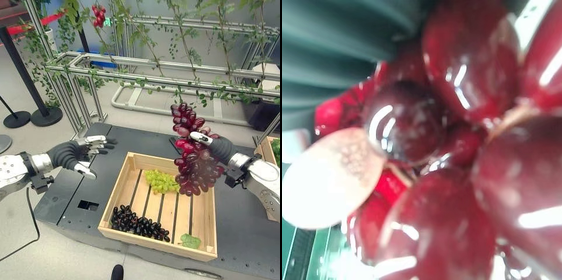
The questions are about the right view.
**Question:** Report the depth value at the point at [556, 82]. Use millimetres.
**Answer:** Estimated at 44 millimetres.

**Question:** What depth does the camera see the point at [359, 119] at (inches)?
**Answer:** 3.9 inches from the camera.

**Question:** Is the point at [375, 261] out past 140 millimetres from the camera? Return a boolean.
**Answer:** False

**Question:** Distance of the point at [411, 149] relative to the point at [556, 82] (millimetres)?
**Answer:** Straight line: 42 millimetres.

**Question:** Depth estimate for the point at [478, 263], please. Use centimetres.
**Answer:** Roughly 5.2 centimetres from the viewpoint.

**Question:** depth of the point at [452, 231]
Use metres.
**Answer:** Its depth is about 0.051 metres.

